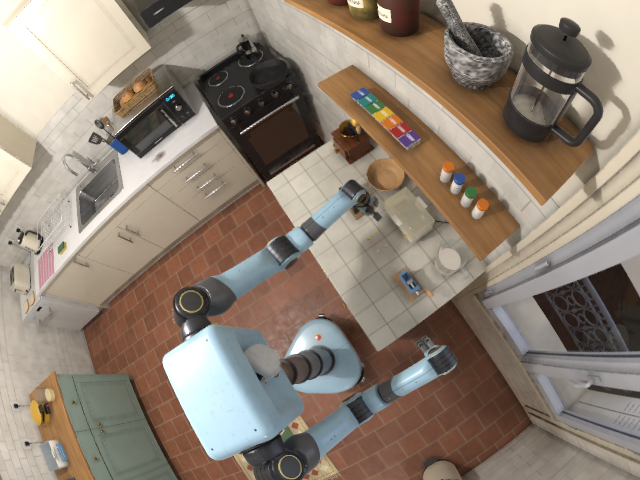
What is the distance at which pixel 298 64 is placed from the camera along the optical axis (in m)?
1.713

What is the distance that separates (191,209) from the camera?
2228 millimetres

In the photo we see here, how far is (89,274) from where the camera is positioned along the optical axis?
6.602 ft

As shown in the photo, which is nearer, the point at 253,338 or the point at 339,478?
the point at 253,338

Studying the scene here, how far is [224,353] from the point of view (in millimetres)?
631

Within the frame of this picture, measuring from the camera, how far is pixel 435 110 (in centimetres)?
83.3

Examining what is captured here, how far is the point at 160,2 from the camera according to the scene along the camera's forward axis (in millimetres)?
992

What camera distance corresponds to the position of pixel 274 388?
76.2 cm

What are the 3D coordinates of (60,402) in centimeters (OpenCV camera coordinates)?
(-184.2, 115.3, 133.5)

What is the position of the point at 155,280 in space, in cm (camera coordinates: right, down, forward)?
(-153.9, 37.9, 250.4)

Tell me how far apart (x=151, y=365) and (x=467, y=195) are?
2.742 m

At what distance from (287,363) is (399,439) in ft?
4.181

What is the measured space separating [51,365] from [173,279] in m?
1.605

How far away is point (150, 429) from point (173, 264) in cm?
153.9

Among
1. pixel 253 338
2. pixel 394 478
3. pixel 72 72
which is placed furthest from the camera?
pixel 394 478

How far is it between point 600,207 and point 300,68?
1822mm

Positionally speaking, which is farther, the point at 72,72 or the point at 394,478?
the point at 394,478

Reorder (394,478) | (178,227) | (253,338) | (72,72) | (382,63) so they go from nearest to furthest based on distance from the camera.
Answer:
(253,338)
(382,63)
(72,72)
(394,478)
(178,227)

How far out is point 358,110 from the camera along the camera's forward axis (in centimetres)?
101.2

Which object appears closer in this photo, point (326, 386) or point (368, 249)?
point (368, 249)

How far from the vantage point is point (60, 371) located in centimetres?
192.0

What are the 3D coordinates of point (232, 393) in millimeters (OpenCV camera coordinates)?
(-196, 343, 592)

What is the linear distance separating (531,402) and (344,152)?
74.06 inches
